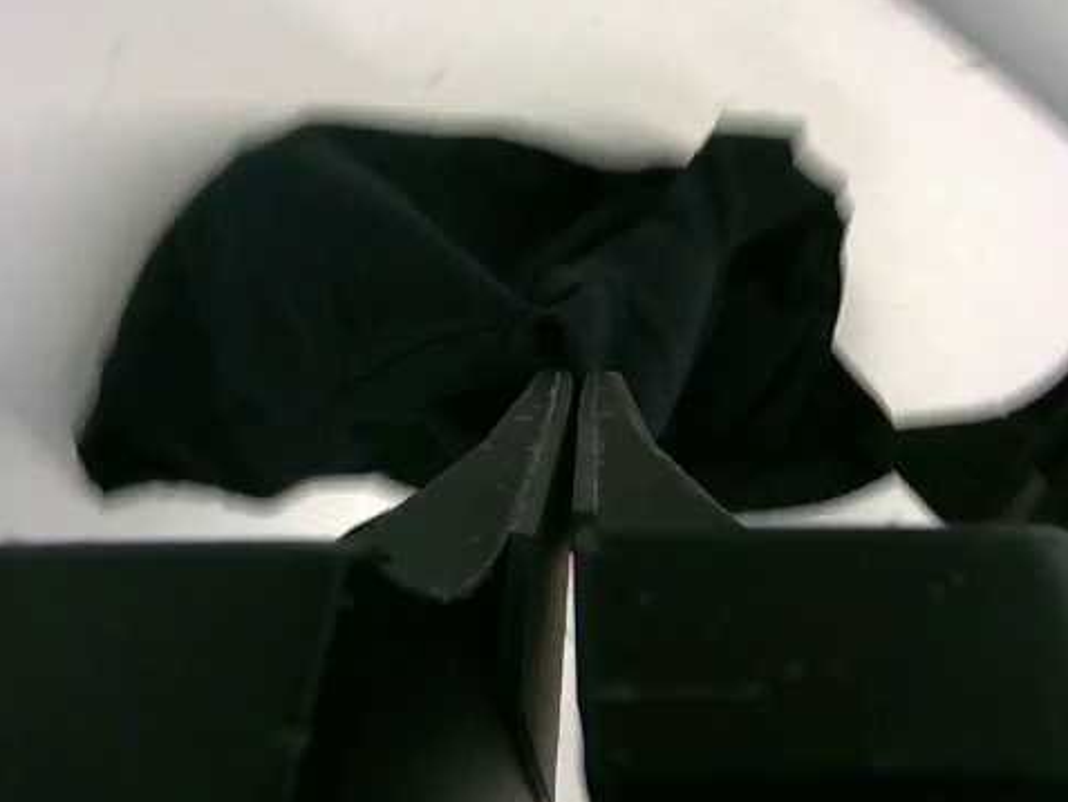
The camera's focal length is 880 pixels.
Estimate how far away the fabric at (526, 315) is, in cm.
42.6
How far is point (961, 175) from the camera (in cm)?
62.5
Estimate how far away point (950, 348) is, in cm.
59.3
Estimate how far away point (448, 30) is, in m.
0.45
